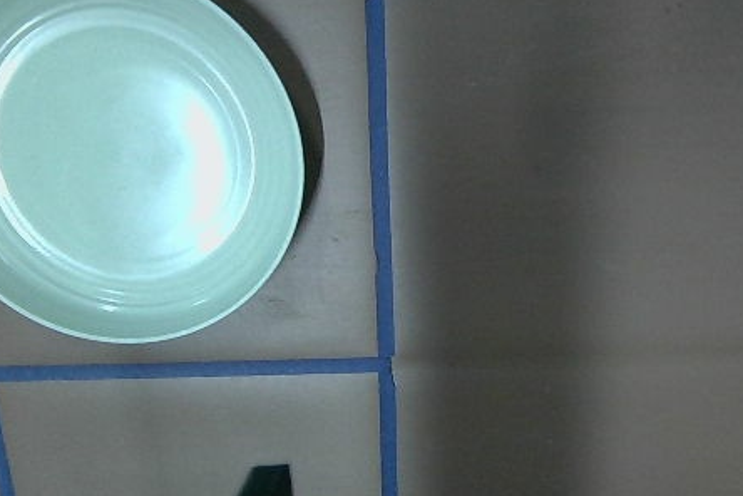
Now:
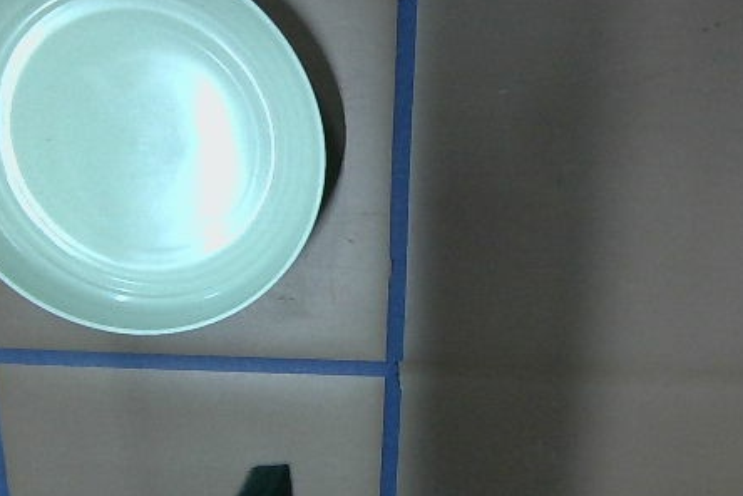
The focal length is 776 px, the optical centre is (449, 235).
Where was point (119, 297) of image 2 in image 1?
[112, 308]
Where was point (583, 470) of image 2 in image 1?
[580, 453]
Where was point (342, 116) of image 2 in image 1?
[318, 117]
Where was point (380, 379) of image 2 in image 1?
[374, 375]
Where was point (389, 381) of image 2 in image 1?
[382, 376]
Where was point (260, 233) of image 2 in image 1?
[245, 237]
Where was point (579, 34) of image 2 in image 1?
[545, 22]
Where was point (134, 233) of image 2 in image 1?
[124, 245]
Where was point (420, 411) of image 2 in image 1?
[416, 404]
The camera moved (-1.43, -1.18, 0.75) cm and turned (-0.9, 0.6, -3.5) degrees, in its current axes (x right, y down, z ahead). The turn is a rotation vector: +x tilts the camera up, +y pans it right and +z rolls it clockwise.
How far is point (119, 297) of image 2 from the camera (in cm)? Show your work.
In image 1: (112, 308)
Lens distortion: small
Corrected for the turn = (112, 308) rotated by (0.9, -0.6, 3.5) degrees = (99, 275)
Disparity in y = 275 − 297 = -22 px
Pixels from centre = 275 − 235 = 40 px
Depth = (focal length × move down − pixels from centre × move ahead) / disparity = (776 × (-1.18) − 40 × 0.75) / (-22) = (-915.68 − 30) / (-22) = -945.68 / (-22) = 43.0 cm
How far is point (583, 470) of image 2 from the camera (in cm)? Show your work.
In image 1: (580, 453)
Lens distortion: small
Corrected for the turn = (580, 453) rotated by (0.9, -0.6, 3.5) degrees = (558, 447)
Disparity in x = 558 − 583 = -25 px
Pixels from centre = 558 − 449 = 109 px
Depth = (focal length × move right − pixels from centre × move ahead) / disparity = (776 × (-1.43) − 109 × 0.75) / (-25) = (-1109.68 − 81.75) / (-25) = -1191.43 / (-25) = 47.7 cm
